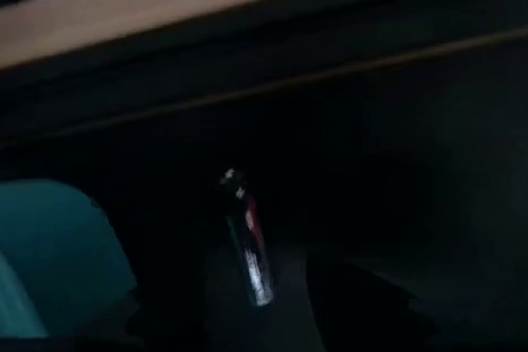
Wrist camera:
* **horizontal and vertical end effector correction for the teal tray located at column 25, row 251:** Left: 61 millimeters, up: 10 millimeters
